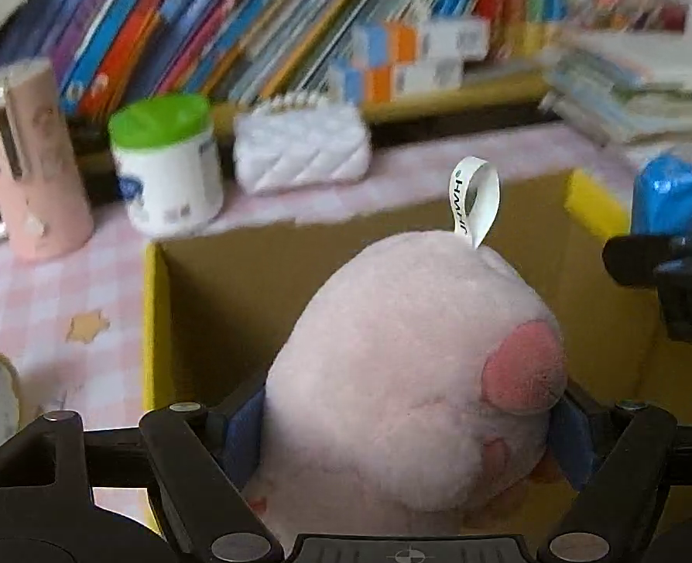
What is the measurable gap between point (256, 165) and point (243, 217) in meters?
0.05

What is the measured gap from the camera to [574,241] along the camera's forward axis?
31.8 centimetres

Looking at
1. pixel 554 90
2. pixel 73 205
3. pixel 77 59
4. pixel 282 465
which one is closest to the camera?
pixel 282 465

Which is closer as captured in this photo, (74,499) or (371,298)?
(74,499)

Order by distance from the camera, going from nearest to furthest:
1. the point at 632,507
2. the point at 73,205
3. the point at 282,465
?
the point at 632,507, the point at 282,465, the point at 73,205

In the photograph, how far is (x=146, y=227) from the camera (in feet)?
1.59

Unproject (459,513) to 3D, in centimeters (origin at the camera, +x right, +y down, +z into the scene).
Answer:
(2.2, 4.8, 11.1)

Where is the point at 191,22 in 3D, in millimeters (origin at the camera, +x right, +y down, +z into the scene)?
(-169, -269, 555)

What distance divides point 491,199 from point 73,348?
1.147 ft

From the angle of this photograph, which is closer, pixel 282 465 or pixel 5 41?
pixel 282 465

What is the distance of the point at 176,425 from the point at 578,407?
75mm

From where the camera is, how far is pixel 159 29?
1.791 feet

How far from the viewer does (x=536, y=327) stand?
11.0 centimetres

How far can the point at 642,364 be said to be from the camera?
276 millimetres

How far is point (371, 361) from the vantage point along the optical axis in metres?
0.11

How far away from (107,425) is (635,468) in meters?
0.33

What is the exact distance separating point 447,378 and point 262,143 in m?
0.43

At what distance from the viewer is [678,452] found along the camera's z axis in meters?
0.08

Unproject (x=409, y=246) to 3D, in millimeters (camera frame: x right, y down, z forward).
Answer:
(14, -8, 129)

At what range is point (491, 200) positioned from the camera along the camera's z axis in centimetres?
13.4

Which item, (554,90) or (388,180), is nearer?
(388,180)

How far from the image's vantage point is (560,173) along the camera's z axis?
12.19 inches

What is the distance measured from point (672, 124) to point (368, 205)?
0.30 meters
